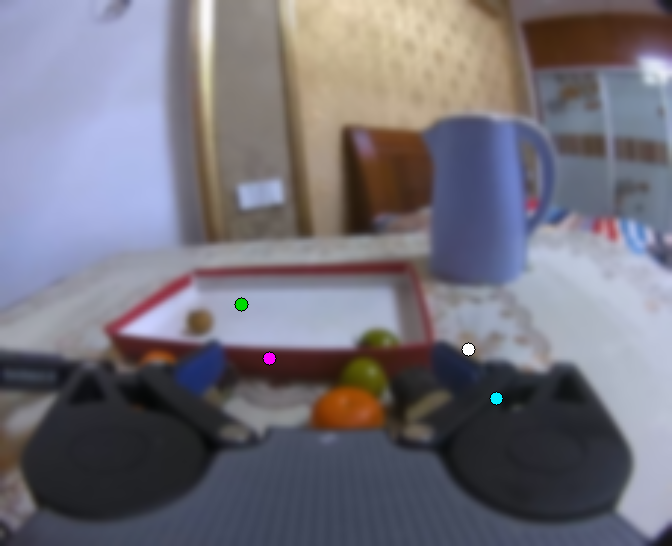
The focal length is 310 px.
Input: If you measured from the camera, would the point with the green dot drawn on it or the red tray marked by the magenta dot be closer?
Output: the red tray marked by the magenta dot
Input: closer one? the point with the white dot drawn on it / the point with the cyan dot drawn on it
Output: the point with the cyan dot drawn on it
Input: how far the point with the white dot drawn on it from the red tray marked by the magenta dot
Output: ~6.9 in
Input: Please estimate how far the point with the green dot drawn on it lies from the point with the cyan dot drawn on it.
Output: ~14.3 in
